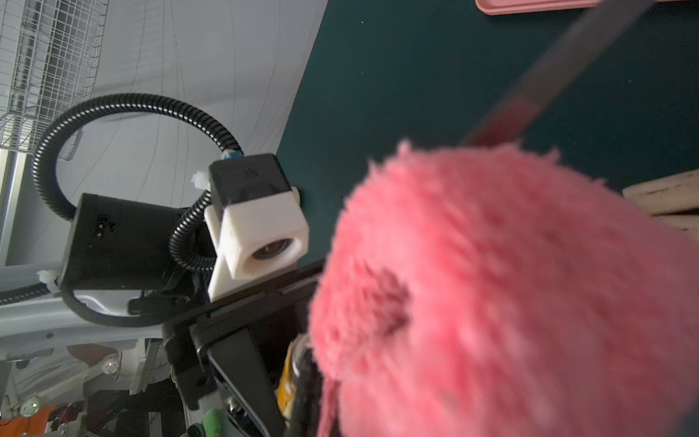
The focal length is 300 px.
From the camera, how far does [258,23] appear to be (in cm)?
63.8

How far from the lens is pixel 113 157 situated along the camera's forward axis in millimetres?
621

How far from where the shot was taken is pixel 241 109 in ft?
2.248

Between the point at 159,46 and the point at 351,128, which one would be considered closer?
the point at 351,128

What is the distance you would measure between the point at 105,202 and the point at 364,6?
1.719ft

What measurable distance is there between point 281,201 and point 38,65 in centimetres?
62.9

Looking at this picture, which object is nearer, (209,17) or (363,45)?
(363,45)

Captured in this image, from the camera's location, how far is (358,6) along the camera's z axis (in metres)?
0.548

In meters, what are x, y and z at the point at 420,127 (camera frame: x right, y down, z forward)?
(0.097, -0.115, 0.386)

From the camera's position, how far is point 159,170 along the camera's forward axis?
0.666 metres

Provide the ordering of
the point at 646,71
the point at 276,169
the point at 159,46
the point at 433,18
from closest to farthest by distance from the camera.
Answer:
the point at 276,169 < the point at 646,71 < the point at 433,18 < the point at 159,46

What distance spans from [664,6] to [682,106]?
0.084m

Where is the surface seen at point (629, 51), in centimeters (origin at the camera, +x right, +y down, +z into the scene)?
(23.7, -13.2, 22.2)

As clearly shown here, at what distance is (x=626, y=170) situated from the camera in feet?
0.706

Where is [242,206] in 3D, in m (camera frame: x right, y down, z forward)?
(-0.045, -0.005, 0.133)

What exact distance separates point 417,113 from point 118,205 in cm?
33.2

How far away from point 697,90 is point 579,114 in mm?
74

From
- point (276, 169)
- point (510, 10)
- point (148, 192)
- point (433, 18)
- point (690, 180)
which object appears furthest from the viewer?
point (148, 192)

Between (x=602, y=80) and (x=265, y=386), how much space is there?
33.4 cm

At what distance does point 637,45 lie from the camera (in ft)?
0.716

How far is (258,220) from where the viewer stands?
0.133m

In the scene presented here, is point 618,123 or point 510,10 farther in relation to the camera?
point 510,10

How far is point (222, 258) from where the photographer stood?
0.521 feet
